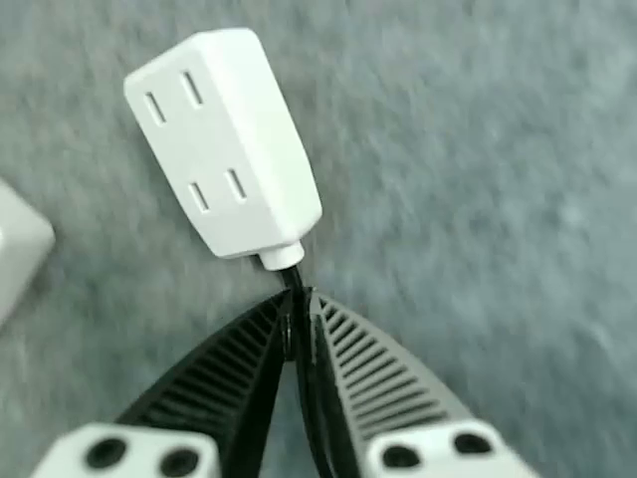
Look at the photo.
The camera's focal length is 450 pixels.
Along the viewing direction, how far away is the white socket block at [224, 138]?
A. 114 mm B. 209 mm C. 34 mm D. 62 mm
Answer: A.
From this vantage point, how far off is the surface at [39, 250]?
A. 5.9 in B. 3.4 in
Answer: A.
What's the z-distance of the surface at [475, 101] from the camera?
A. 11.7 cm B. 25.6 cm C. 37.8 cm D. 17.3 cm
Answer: A.
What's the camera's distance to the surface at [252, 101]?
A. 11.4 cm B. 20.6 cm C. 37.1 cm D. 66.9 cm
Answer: A.
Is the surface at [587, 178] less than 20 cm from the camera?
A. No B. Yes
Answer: B.
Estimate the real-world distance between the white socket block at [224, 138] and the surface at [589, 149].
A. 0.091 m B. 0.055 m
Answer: A.
